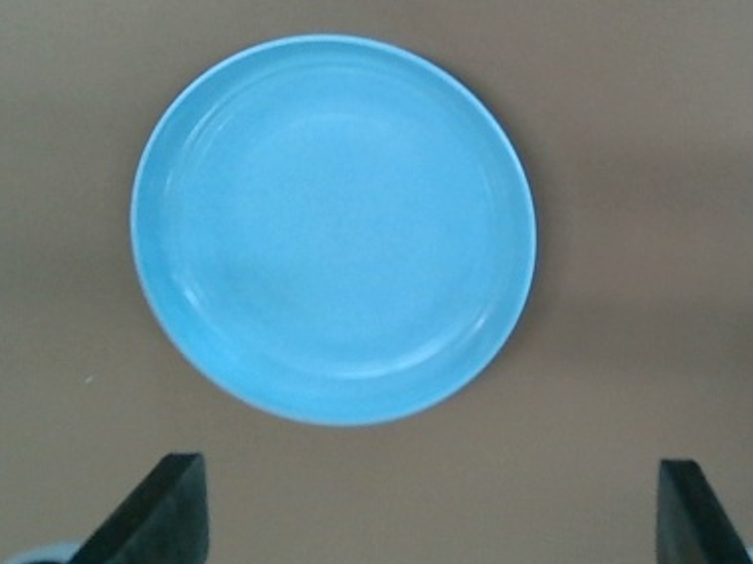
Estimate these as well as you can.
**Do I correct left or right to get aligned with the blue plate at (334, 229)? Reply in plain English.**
In the photo, the blue plate at (334, 229) is found to the left of the gripper.

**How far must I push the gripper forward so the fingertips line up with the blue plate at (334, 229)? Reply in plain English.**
Looking down the gripper's axis, the fingertips are behind the blue plate at (334, 229) by 23.4 cm.

